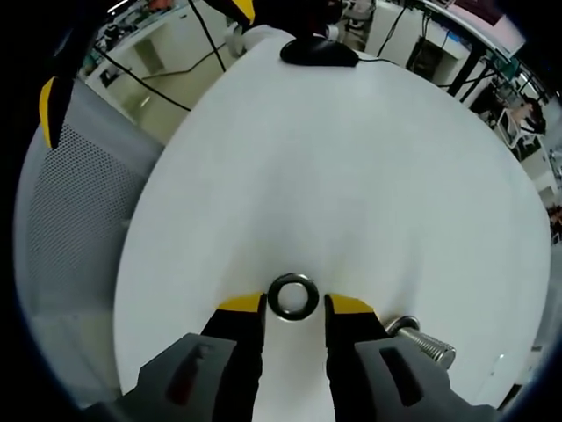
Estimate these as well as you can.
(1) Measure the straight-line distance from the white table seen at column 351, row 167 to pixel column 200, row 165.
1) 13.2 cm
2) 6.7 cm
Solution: 1
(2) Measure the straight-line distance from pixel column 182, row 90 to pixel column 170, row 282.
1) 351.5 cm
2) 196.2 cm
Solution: 2
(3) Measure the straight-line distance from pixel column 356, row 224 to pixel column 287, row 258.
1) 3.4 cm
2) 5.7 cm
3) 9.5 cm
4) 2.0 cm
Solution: 2
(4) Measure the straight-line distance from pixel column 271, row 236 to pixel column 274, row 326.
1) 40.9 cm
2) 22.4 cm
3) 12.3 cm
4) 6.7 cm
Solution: 4
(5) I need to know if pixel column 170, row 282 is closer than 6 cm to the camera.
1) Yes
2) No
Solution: 2
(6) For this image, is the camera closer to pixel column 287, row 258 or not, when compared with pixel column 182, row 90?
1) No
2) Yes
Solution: 2
